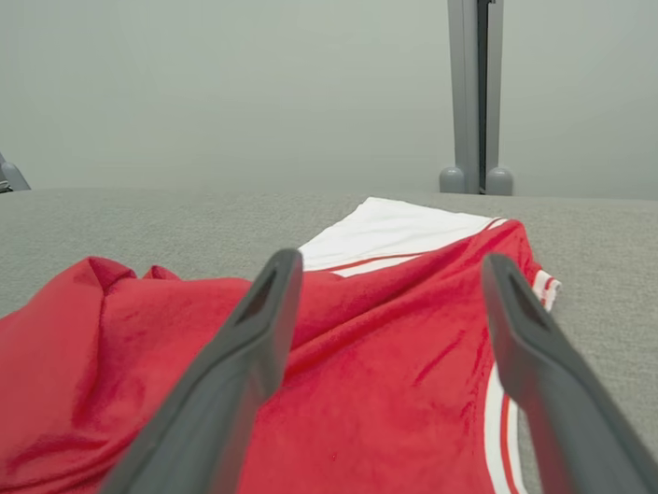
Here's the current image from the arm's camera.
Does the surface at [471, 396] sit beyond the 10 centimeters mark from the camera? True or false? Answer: True.
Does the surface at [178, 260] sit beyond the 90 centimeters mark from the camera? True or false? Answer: False.
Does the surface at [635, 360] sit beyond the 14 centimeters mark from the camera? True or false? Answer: True.
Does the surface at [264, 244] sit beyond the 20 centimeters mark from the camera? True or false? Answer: True.
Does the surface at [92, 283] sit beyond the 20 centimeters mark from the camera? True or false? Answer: True.
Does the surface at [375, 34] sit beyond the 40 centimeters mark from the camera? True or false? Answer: True.
